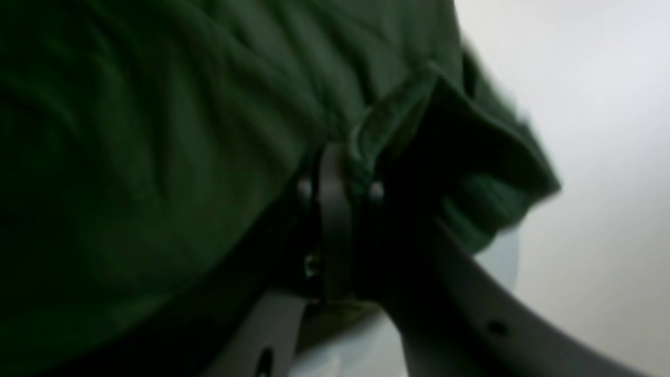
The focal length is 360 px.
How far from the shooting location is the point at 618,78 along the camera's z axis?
19.8cm

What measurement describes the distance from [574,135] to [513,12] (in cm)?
8.2

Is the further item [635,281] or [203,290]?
[635,281]

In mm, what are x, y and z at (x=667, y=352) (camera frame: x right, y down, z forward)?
(171, 85, 178)

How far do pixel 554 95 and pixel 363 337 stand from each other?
0.179m

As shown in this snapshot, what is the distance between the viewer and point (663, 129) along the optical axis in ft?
0.623

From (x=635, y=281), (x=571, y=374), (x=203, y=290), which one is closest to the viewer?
(x=571, y=374)

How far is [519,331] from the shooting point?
54 mm

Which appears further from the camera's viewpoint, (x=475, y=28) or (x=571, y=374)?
(x=475, y=28)

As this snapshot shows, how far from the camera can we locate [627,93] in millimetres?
196

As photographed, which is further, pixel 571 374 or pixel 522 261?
pixel 522 261

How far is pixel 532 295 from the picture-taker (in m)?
0.195

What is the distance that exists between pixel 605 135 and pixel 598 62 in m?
0.043

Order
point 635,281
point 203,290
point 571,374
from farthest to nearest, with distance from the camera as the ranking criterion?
point 635,281, point 203,290, point 571,374

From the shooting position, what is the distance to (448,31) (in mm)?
218

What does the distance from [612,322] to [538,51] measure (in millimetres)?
156

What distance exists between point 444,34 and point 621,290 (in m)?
0.174

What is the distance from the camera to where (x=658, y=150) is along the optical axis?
18.9 cm

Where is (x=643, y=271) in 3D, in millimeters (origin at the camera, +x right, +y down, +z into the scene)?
(164, 44, 184)

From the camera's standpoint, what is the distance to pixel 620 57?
0.652 ft

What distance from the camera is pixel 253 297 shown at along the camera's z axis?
0.063m

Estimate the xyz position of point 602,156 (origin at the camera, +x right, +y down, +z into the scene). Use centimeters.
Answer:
(14.8, -1.7, 19.5)

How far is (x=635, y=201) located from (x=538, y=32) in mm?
109
